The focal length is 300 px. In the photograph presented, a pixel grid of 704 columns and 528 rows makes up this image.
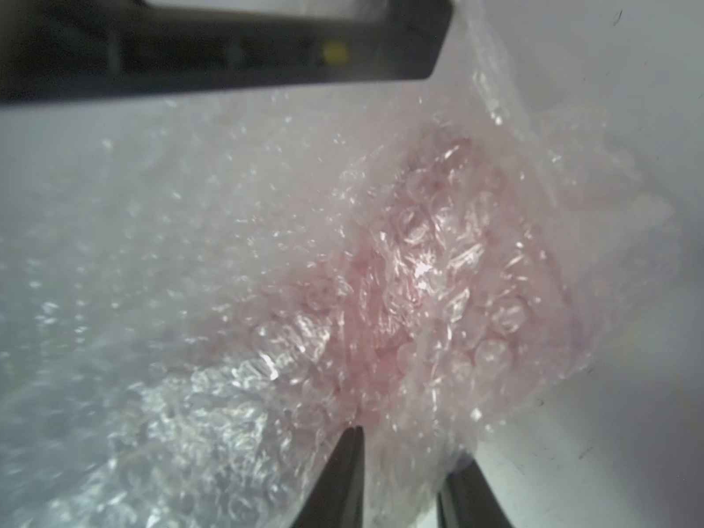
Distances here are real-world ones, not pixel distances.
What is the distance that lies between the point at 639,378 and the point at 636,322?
2.5 centimetres

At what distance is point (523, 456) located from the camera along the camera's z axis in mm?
138

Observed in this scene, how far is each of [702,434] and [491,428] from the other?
0.302 ft

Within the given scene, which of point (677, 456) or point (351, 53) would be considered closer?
point (351, 53)

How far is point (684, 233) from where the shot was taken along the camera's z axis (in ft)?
0.446

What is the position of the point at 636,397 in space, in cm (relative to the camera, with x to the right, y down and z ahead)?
(13.6, 5.9, 13.0)

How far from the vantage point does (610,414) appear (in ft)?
0.432

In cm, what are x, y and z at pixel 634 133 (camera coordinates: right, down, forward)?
(15.4, -6.7, 15.2)

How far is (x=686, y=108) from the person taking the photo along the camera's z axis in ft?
0.488

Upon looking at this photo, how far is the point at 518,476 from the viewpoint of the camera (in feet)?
0.450

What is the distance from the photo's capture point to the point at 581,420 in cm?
13.4

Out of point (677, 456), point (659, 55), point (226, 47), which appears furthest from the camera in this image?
point (659, 55)

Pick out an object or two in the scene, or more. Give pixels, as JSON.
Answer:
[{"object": "bubble wrap", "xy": [394, 274]}]

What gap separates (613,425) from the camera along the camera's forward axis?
0.130 m

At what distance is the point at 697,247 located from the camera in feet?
0.440

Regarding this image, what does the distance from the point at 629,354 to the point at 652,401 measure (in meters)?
0.021

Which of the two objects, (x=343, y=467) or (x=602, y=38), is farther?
(x=602, y=38)

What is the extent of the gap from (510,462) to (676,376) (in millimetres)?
86
